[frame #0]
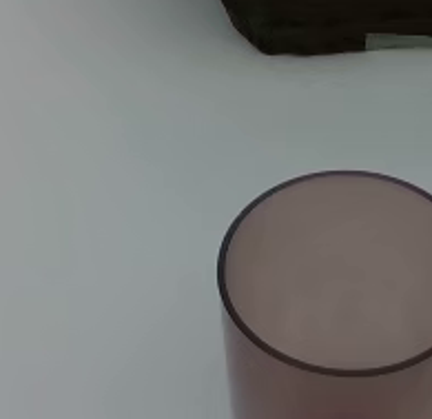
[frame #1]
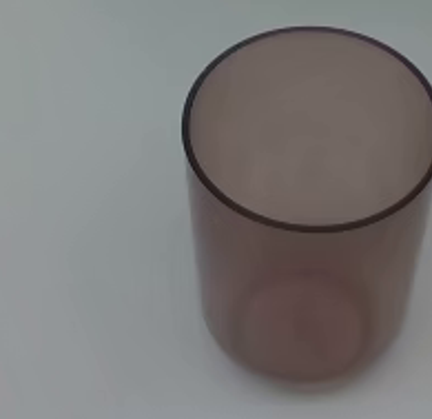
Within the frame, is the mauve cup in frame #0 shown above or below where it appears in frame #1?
below
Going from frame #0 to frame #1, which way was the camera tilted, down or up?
down
